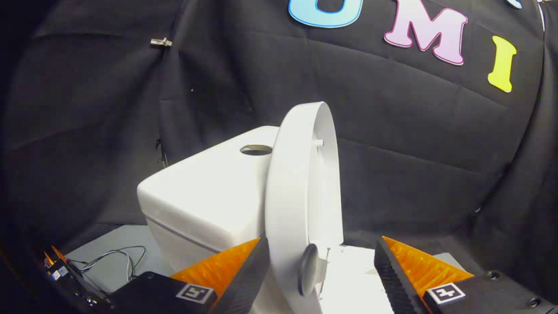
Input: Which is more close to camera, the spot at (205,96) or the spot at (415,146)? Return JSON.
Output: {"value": "spot at (415,146)"}
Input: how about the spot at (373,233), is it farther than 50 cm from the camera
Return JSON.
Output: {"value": true}
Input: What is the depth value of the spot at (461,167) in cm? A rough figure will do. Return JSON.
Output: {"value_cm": 75}
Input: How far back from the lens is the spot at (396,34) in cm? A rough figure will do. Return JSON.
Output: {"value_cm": 63}
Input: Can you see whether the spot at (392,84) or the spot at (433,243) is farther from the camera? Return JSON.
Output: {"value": "spot at (433,243)"}
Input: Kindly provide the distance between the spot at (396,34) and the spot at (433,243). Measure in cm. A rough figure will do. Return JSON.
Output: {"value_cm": 134}
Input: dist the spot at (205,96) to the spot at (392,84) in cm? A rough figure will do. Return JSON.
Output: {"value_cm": 84}
